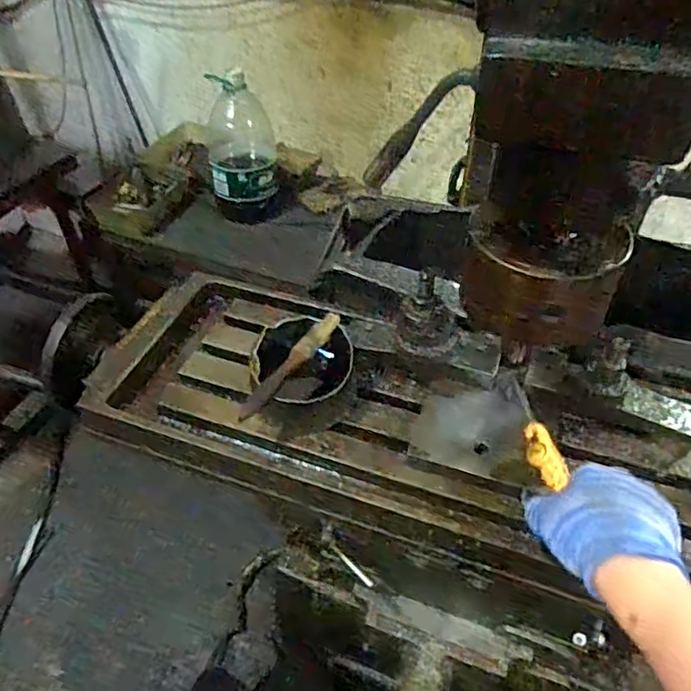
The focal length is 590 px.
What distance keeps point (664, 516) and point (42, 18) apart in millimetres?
2099

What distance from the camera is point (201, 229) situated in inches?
71.51

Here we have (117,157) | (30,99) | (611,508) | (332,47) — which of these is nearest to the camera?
(611,508)

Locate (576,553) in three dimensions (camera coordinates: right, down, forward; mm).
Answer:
(163, 147, 418)

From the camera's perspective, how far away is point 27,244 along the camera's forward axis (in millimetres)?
1793

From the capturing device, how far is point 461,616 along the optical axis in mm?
625

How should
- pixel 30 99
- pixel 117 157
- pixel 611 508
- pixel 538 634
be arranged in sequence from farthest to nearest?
pixel 117 157 → pixel 30 99 → pixel 538 634 → pixel 611 508

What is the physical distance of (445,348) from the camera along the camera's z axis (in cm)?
58.6

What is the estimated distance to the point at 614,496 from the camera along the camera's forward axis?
43.1 cm

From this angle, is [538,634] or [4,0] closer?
[538,634]

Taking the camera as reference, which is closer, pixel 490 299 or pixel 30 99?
pixel 490 299

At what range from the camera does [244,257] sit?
163.2 centimetres

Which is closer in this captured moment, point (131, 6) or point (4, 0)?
point (4, 0)

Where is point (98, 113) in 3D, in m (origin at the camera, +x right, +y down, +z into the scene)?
(-0.845, -0.792, 2.015)

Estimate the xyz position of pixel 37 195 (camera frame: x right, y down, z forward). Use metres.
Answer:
(-0.912, -0.444, 1.750)

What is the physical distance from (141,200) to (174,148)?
228 millimetres

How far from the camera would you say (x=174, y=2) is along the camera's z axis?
1.75 metres

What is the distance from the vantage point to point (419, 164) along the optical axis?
5.910 ft

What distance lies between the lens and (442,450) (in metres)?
0.55

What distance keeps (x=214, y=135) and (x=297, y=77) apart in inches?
13.92

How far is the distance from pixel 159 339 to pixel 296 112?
1319 mm

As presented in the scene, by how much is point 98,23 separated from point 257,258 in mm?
997

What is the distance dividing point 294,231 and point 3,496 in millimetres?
1114
